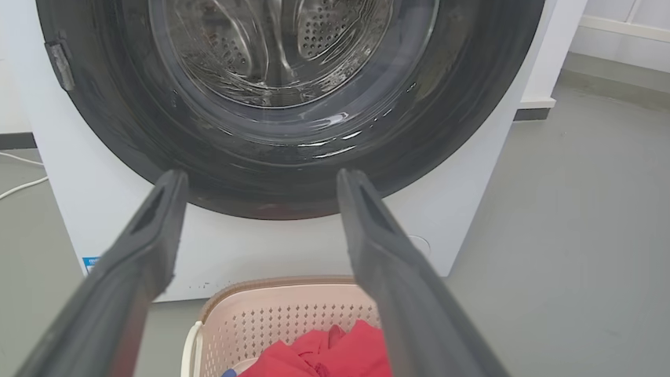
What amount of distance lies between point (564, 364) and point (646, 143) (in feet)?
3.138

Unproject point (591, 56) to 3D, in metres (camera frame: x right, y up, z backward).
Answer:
(1.036, 0.537, -1.682)

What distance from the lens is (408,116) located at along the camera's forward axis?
1.545ft

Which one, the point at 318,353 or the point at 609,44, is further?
the point at 609,44

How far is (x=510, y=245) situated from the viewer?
882 mm

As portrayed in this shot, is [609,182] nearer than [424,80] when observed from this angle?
No

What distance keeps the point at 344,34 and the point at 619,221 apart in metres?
0.847

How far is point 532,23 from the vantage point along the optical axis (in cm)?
41.7

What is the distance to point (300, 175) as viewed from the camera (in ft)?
1.575

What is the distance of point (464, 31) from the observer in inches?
16.60

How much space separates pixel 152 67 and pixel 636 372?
836mm

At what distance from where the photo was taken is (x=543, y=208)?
99.4 cm

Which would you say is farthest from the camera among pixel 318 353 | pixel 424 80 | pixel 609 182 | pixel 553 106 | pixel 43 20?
pixel 553 106

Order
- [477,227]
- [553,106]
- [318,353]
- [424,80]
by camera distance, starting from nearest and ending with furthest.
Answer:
[424,80] < [318,353] < [477,227] < [553,106]

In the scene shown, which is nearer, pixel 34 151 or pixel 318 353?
pixel 318 353

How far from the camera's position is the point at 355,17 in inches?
18.18

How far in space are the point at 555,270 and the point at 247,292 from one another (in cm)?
63.0

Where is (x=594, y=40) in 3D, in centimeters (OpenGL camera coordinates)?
(103.0, 59.4, -164.9)

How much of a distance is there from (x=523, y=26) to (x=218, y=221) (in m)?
0.434

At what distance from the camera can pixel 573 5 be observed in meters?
1.190

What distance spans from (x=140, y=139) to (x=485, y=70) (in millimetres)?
389

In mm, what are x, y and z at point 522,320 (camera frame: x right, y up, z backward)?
(315, -225, -731)

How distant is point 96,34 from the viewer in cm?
32.8
